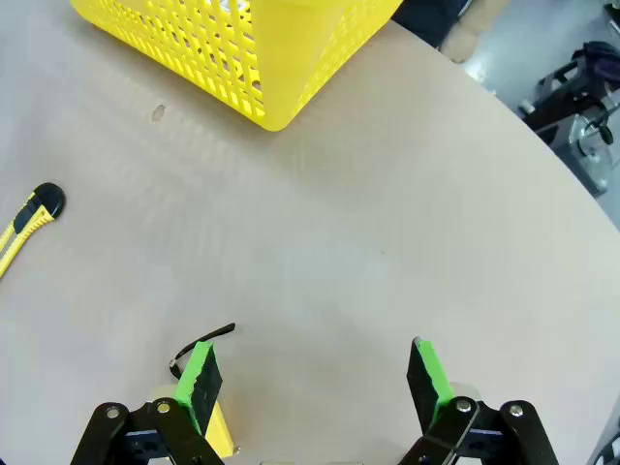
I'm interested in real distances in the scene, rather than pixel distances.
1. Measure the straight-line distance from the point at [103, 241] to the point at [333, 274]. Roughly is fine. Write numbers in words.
one hundred eighty millimetres
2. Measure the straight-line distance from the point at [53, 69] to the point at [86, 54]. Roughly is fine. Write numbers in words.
forty millimetres
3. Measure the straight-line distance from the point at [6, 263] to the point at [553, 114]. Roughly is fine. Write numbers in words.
one thousand seven hundred forty-four millimetres
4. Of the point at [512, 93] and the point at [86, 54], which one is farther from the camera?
the point at [512, 93]
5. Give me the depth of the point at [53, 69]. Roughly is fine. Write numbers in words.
two hundred fifty-eight millimetres
